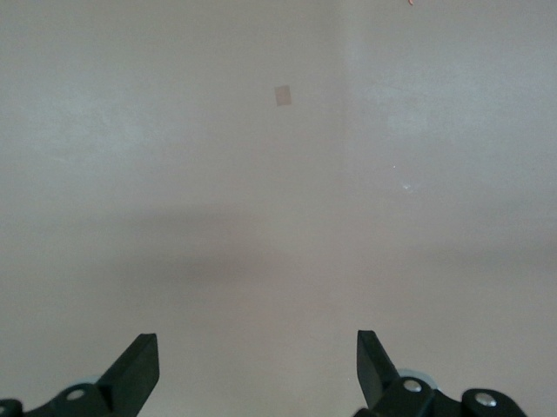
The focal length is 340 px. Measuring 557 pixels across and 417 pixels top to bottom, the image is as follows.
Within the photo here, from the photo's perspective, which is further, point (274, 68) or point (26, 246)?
point (26, 246)

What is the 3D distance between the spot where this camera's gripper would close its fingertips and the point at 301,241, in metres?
0.408

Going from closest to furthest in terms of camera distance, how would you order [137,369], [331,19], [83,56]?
[137,369]
[331,19]
[83,56]

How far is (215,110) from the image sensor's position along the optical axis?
0.541m

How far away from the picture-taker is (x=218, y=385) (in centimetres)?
63.2

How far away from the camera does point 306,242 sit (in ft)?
1.869

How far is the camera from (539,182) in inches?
20.68

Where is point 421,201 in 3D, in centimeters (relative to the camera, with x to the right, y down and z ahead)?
(22.7, -1.8, 54.3)

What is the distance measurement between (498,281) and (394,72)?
0.384m

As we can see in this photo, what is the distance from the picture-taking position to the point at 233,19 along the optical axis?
0.513 metres

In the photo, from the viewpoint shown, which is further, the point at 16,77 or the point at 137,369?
the point at 16,77

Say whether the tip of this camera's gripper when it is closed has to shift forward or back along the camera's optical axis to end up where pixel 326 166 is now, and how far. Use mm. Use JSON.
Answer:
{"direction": "forward", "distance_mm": 380}

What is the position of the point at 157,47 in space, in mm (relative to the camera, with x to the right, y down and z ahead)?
(-196, -261, 529)

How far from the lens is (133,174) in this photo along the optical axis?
56.9 cm

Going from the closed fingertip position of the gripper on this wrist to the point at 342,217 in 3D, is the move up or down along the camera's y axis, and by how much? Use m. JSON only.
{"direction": "up", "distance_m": 0.053}

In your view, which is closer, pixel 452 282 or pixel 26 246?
pixel 452 282

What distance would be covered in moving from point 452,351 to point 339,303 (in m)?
0.216

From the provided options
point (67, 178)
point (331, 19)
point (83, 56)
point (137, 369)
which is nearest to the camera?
point (137, 369)

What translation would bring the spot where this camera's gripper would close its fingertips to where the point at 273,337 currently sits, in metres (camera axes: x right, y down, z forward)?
(-0.003, 0.164, 0.442)

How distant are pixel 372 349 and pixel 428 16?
0.534m

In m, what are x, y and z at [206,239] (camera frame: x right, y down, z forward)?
(-0.128, 0.047, 0.581)

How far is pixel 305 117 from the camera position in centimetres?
53.3

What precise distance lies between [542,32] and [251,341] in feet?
2.201

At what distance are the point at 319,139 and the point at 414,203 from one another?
186mm

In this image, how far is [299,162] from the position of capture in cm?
54.6

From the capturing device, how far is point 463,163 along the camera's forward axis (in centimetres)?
52.8

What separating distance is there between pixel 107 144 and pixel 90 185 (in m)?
0.079
